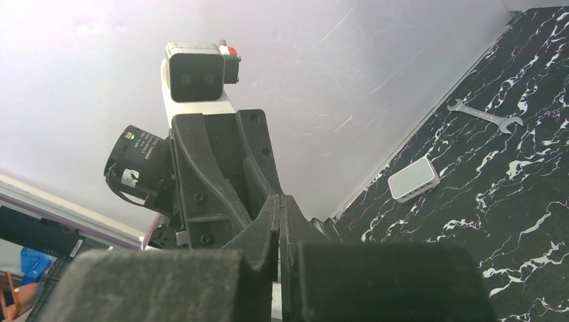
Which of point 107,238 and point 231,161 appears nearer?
point 231,161

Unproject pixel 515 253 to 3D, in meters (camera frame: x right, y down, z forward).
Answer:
(0.358, 0.140, 0.447)

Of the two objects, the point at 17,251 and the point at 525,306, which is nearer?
the point at 525,306

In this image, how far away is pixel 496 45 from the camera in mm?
686

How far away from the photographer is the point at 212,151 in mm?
215

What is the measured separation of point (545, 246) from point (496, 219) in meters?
0.077

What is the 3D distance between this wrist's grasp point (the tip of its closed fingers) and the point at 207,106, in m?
0.130

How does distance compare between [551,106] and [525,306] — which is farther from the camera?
[551,106]

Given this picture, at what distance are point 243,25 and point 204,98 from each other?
17.23 inches

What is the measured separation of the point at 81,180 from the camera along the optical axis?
669 mm

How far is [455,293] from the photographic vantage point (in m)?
0.031

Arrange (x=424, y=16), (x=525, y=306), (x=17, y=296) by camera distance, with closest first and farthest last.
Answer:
1. (x=525, y=306)
2. (x=424, y=16)
3. (x=17, y=296)

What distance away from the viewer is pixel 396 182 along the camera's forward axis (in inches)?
26.79

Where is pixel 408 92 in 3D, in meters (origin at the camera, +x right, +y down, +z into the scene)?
(0.326, -0.190, 0.766)

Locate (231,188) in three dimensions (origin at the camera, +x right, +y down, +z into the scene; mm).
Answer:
(-33, 15, 179)

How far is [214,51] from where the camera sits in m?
0.227

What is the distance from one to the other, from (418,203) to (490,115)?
0.235 m

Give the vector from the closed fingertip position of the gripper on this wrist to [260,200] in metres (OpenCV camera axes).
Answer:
(-0.014, 0.005, 0.043)

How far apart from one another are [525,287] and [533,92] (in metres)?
0.373

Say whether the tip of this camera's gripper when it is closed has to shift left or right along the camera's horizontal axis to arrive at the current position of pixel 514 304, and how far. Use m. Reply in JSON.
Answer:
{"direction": "right", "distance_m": 0.335}

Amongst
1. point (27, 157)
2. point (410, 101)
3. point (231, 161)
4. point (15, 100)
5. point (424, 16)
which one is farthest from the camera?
point (410, 101)

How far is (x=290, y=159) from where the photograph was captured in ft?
2.544

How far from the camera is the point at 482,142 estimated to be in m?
0.586

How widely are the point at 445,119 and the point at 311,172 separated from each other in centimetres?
35.8

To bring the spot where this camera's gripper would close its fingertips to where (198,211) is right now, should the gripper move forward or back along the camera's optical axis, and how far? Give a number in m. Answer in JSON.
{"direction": "forward", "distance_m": 0.053}

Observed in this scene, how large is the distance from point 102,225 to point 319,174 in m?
0.559

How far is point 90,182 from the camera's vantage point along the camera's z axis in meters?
0.677
